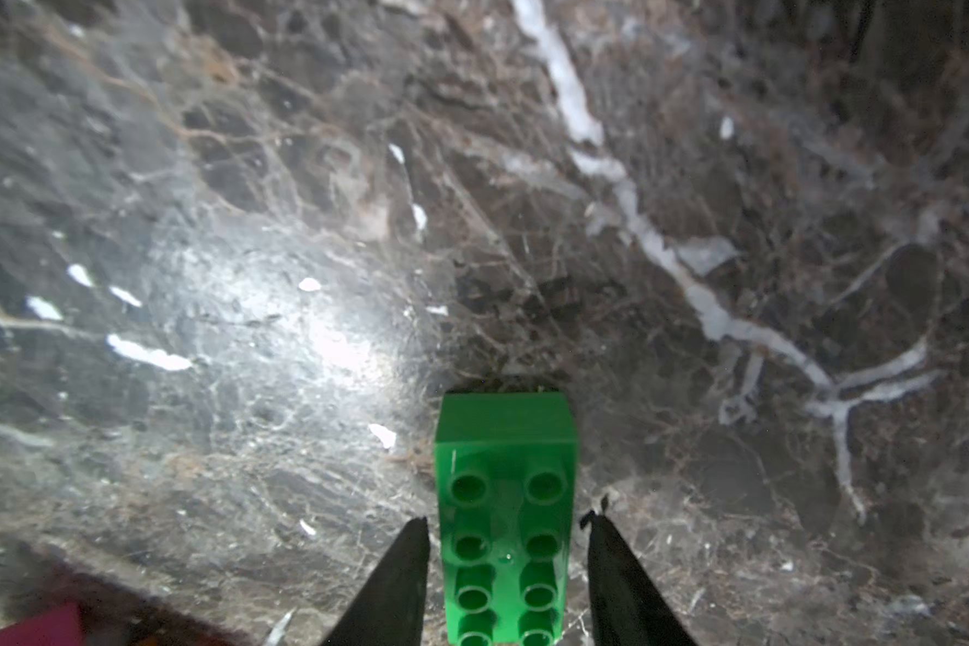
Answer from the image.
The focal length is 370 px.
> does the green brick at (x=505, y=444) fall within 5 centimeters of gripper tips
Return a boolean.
True
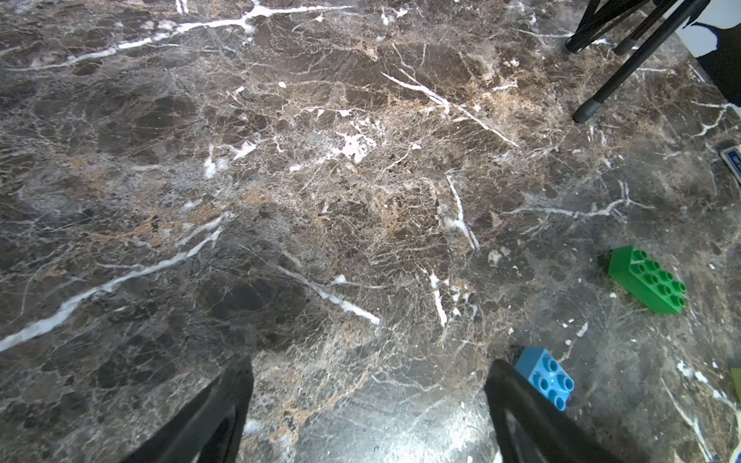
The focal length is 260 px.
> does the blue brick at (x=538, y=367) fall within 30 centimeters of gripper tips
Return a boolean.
True
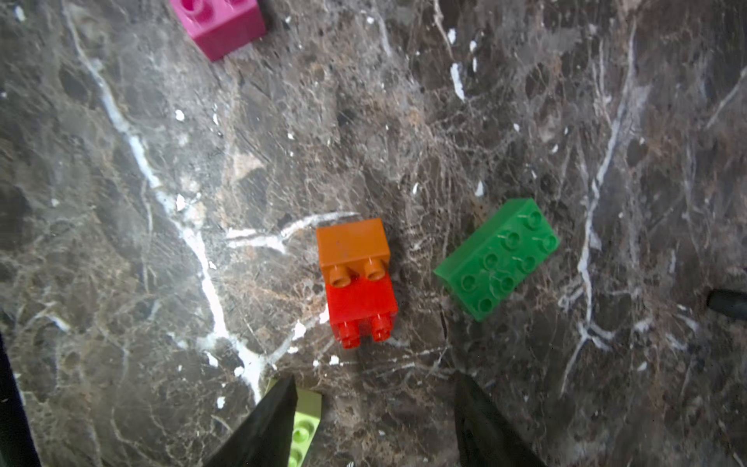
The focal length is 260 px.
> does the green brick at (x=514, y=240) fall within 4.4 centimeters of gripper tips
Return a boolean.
False
